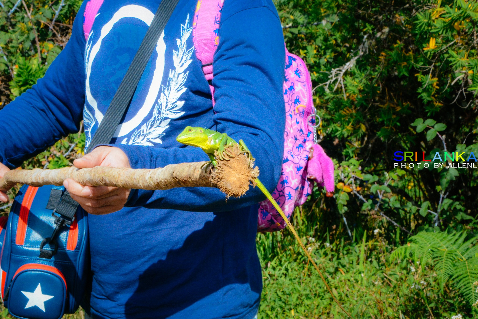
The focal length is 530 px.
Prompt: Pick the farther one: the pink plush monkey keychain at <320, 164> or the spot at <263, 171>.
[a] the pink plush monkey keychain at <320, 164>
[b] the spot at <263, 171>
Response: a

Prompt: Give me the depth of the spot at <137, 134>.
[a] 0.815m
[b] 1.766m
Response: a

Prompt: Please report the distance between the lens and the spot at <223, 267>.
[a] 1.214m
[b] 0.835m
Response: b

Prompt: Estimate the distance from the camera to the spot at <239, 235>.
[a] 0.845m
[b] 0.447m
Response: a

Prompt: Can you measure the spot at <239, 235> to the pink plush monkey keychain at <320, 164>?
[a] 0.440m
[b] 0.157m
[c] 0.263m
Response: c

Prompt: Measure how far the spot at <137, 134> and the spot at <223, 267> are from each other.
[a] 0.247m
[b] 0.138m
Response: a

